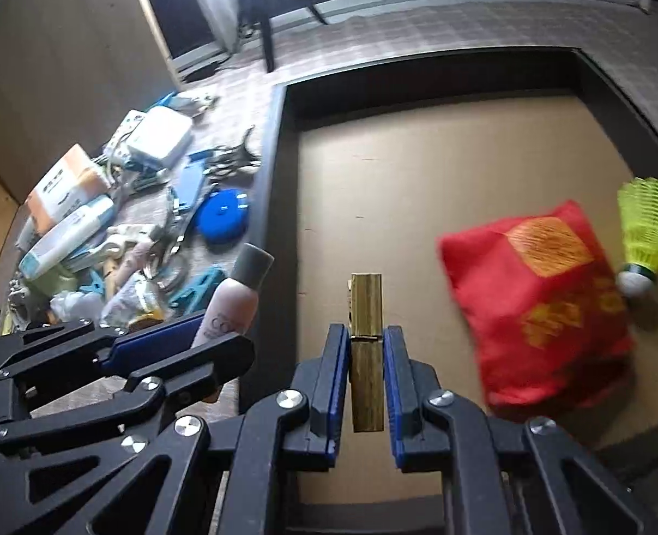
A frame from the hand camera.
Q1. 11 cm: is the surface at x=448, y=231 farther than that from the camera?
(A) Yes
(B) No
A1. (A)

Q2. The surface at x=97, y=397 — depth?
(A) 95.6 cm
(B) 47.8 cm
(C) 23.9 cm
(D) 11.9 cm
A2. (C)

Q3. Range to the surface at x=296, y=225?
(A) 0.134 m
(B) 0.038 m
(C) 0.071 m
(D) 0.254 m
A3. (D)

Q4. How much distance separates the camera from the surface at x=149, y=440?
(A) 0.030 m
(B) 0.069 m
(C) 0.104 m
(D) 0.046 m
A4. (B)

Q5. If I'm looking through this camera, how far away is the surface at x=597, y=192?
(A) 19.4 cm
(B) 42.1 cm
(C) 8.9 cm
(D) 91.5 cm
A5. (A)

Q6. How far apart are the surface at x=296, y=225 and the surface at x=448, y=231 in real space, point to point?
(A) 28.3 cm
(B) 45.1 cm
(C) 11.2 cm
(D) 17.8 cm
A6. (C)

